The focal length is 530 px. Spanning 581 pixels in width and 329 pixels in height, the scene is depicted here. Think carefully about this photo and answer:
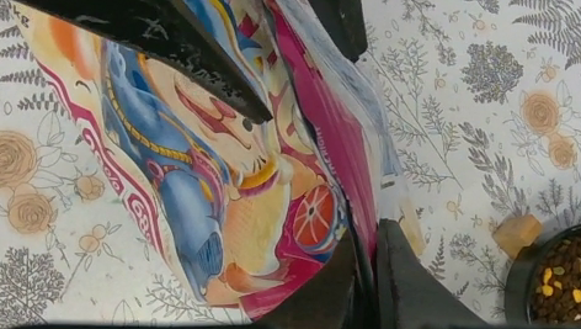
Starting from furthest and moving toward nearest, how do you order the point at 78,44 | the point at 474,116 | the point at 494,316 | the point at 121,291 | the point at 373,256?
1. the point at 474,116
2. the point at 494,316
3. the point at 121,291
4. the point at 78,44
5. the point at 373,256

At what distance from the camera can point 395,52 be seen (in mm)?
450

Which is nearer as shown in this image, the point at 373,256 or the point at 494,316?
the point at 373,256

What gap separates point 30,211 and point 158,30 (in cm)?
32.7

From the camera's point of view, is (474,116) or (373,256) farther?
(474,116)

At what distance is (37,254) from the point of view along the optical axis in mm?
388

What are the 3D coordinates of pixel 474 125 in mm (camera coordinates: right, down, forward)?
(161, -35, 448)

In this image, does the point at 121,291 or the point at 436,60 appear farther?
the point at 436,60

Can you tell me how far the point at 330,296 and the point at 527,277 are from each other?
1.115ft

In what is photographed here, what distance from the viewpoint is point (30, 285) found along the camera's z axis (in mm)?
384

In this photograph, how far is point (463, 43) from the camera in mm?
461

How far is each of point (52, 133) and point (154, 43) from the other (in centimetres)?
32.5

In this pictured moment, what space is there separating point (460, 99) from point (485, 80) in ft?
0.104

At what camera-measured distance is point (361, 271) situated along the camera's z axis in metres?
0.105

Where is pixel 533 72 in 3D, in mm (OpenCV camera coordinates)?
(225, -86, 466)

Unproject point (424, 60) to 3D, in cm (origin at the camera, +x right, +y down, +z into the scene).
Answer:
(11.7, -9.0, 45.3)

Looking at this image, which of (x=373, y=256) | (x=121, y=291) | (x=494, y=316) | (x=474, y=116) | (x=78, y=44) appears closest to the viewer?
(x=373, y=256)

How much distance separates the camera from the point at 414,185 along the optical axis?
431 mm

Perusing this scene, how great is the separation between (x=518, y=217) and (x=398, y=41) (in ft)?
0.610

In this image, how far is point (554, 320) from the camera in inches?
15.31

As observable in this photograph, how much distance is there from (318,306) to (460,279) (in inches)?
14.52

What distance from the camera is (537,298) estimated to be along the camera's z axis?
1.282 feet

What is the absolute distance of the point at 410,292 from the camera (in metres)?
0.090
